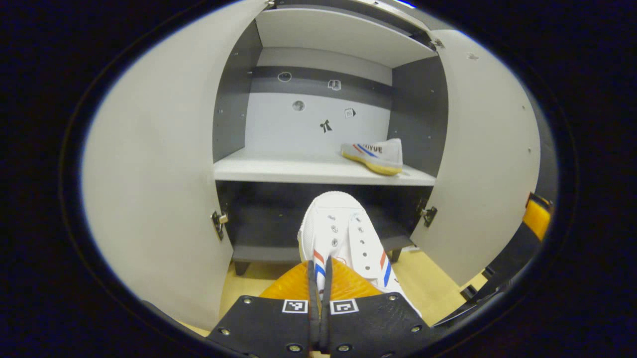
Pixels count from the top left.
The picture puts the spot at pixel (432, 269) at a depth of 0.324 m.
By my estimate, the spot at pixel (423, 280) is 0.276 m from the camera.
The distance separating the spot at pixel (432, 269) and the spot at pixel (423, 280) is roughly 0.090 m.
